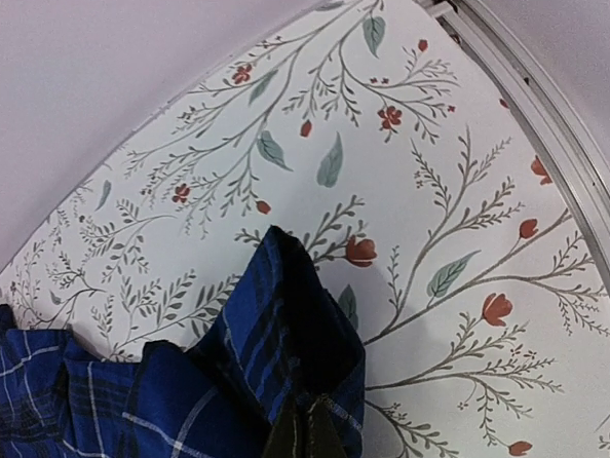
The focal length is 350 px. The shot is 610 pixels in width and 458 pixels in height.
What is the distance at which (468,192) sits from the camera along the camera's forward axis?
0.160m

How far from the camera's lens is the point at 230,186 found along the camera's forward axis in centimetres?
21.2

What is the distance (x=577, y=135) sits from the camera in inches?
6.07

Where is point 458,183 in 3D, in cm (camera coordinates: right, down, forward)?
(7.6, -2.3, 16.2)

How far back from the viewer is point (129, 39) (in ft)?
0.645

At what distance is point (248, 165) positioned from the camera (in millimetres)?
209

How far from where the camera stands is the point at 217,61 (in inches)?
9.39

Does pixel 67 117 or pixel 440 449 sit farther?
pixel 67 117

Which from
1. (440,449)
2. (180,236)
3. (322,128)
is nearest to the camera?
(440,449)

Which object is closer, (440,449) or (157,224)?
(440,449)

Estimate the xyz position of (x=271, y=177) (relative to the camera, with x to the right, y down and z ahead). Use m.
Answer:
(-0.019, -0.030, 0.202)

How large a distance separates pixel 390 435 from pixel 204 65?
27.4 cm

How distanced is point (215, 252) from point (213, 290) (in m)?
0.023

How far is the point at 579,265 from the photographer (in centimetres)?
13.3

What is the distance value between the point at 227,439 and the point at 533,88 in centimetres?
24.6

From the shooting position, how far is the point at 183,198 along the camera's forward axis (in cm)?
22.5

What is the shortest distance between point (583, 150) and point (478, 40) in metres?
0.093
